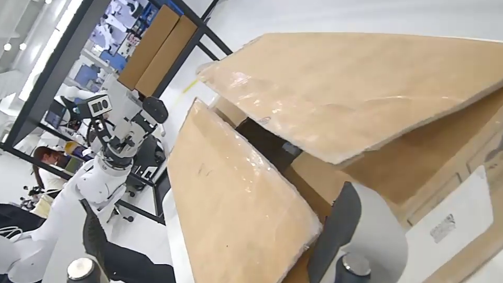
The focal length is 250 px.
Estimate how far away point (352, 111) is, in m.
0.140
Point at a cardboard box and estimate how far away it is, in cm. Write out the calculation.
Location: (165, 19)
Edges: (124, 85), (172, 10)
Size in pixels = sqrt((172 - 124)**2 + (85 - 10)**2) = 89 px
Physical size ~ 30.1 cm
Depth = focal length * physical size / size in pixels = 250 * 30.1 / 89 = 84.6 cm
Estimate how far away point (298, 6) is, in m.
2.066
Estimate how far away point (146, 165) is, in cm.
230.7
